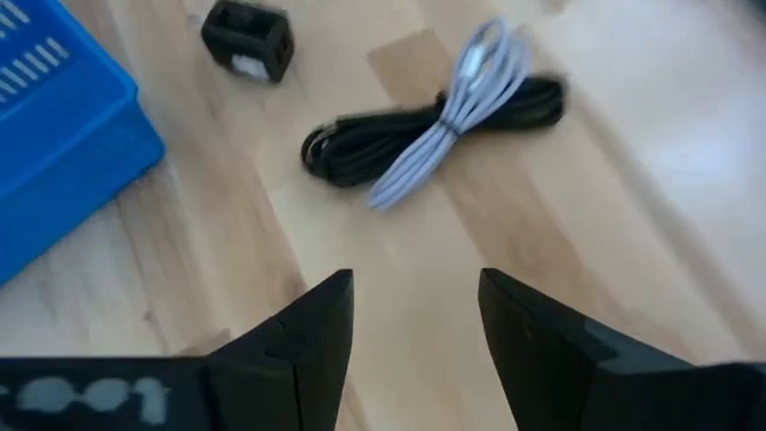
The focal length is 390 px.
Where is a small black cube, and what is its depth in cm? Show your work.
Location: (249, 43)
Edge pixels: (203, 27), (292, 53)
Span in the image = √((292 − 203)² + (53 − 27)²) = 93 px
Real span ≈ 5.0 cm
Depth = focal length × real span ÷ span in the image = 390 × 5.0 ÷ 93 = 21.0 cm
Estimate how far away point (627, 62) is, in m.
0.24
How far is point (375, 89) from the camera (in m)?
0.24
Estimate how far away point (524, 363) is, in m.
0.08
